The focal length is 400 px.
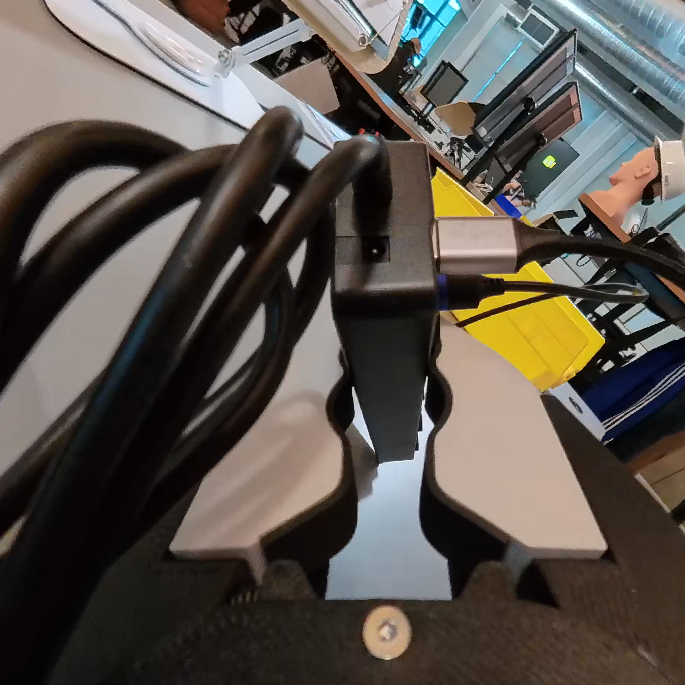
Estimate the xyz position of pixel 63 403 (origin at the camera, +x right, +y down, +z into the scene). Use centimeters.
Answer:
(-9.1, 2.2, 15.0)

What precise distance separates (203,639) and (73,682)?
0.016 m

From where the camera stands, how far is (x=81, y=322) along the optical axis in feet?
0.577

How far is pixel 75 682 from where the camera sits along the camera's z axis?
53mm

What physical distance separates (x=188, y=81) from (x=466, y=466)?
479 millimetres

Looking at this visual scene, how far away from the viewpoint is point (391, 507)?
206 mm

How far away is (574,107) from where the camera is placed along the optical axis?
1347 millimetres

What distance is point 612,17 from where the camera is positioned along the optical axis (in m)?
4.292

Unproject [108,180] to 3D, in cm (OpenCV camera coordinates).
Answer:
(-12.5, -8.9, 24.9)

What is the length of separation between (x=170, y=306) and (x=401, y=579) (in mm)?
179

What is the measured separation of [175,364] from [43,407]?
0.120 meters

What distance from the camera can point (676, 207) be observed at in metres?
3.703

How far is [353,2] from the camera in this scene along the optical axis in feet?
1.334

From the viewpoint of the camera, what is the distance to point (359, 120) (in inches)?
105.07

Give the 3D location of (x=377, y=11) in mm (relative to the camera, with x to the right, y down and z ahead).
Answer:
(43, -340, 431)

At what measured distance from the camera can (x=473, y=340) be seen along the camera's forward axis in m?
0.112
